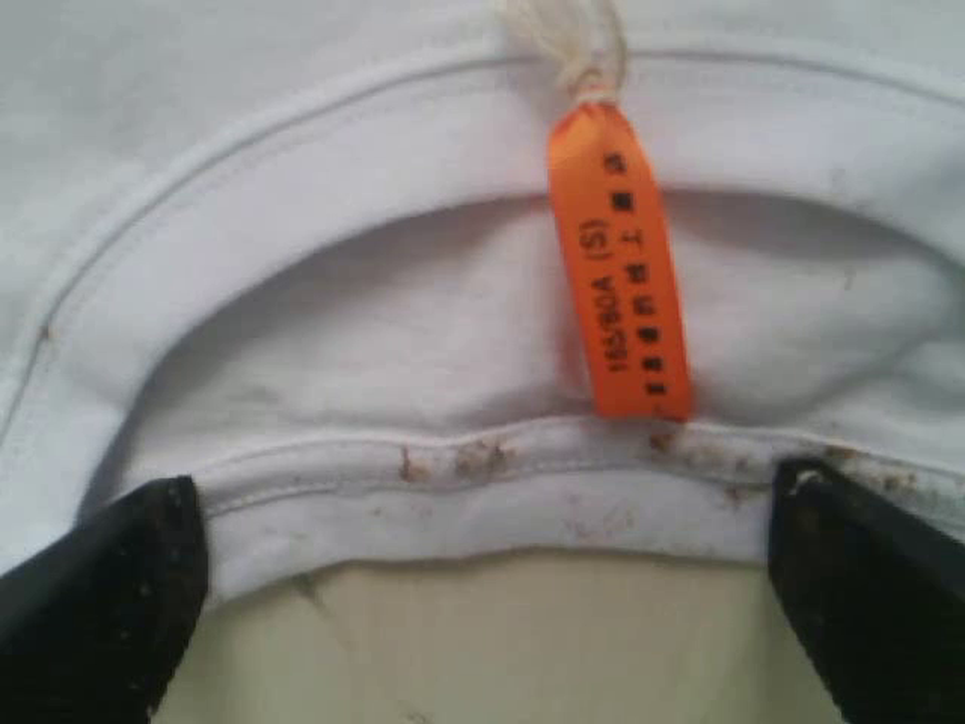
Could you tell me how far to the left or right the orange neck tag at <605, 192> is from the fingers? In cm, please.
right: 1.3 centimetres

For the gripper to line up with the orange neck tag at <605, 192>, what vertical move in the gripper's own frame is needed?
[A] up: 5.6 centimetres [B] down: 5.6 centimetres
[A]

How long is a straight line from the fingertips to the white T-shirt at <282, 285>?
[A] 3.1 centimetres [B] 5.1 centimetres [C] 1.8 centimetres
[B]

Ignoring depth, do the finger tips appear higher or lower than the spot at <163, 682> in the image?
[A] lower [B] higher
[B]

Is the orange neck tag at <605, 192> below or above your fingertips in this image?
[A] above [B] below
[A]

